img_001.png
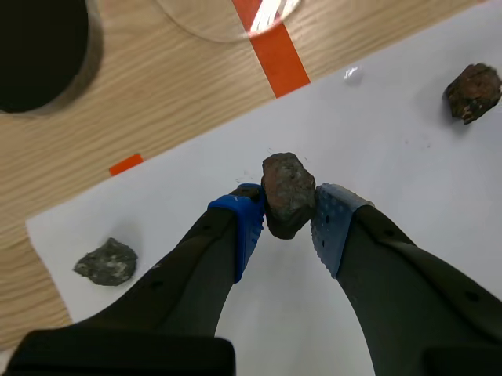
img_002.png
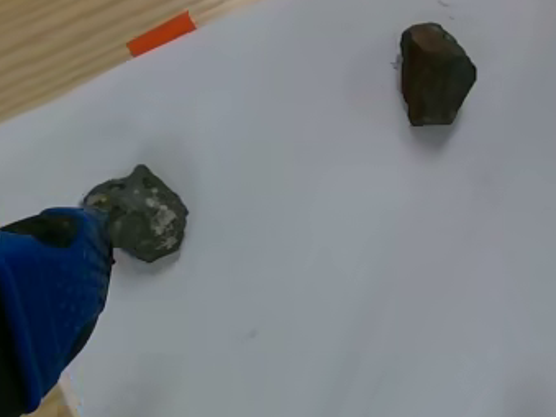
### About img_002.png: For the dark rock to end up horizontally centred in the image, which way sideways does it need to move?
left

